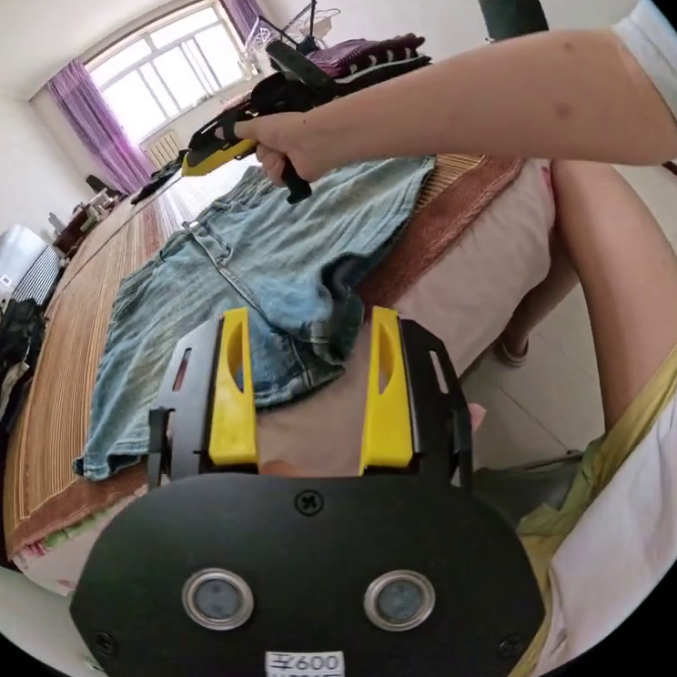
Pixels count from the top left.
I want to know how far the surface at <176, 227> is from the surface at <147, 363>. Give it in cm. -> Approximately 50.0 cm
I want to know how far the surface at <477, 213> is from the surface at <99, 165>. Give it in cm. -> Approximately 520.7 cm
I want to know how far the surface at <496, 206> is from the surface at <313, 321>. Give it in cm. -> Approximately 31.2 cm
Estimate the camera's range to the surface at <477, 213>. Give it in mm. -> Approximately 303 mm
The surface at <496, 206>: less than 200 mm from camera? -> No
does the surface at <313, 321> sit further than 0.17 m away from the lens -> Yes
